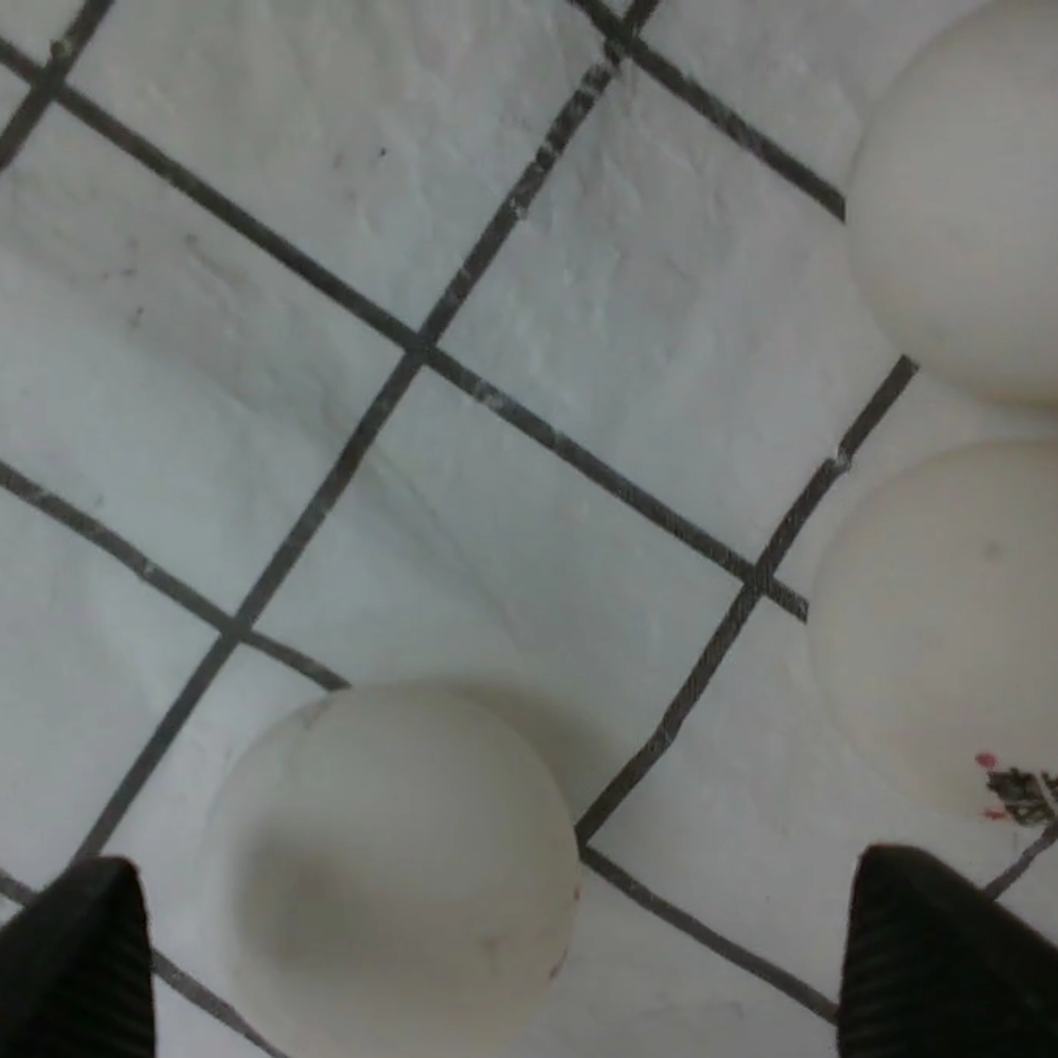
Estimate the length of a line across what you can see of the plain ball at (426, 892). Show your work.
Physical span ~ 4.3 cm
Endpoints: (202, 838), (573, 928)
Span in pixels = sqrt((573 - 202)**2 + (928 - 838)**2) = 382 px
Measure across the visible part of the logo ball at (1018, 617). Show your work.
Physical span ~ 3.9 cm
Endpoints: (980, 817), (1052, 443)
Span in pixels = sqrt((1052 - 980)**2 + (817 - 443)**2) = 381 px
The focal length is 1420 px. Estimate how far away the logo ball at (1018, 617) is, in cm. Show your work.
Distance from the camera = focal length * physical span / span in pixels = 1420 * 3.9 / 381 = 14.5 cm
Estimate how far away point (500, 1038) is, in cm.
15.1
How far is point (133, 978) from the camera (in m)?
0.110
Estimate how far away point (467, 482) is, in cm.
16.3
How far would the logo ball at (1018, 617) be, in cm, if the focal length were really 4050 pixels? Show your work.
Distance from the camera = focal length * physical span / span in pixels = 4050 * 3.9 / 381 = 41.5 cm
